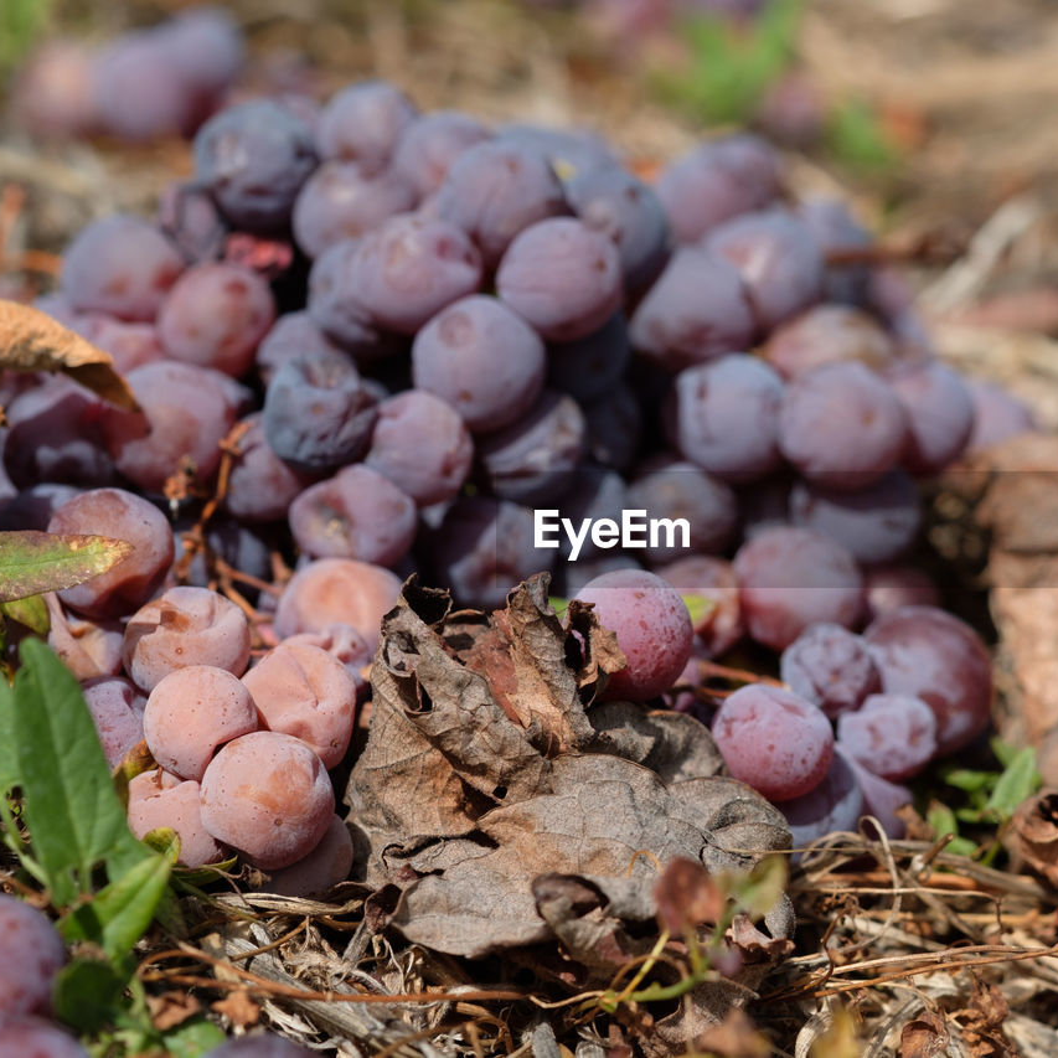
which nearer the reddish grape at pixel column 267, row 798 or the spot at column 190, row 220: reddish grape at pixel column 267, row 798
depth offset the purple grape at pixel column 937, row 669 relative to the small green leaflet at pixel column 32, row 561 (mm): 37
the bunch of grapes at pixel column 469, row 433 depth (from camera) (mm): 198
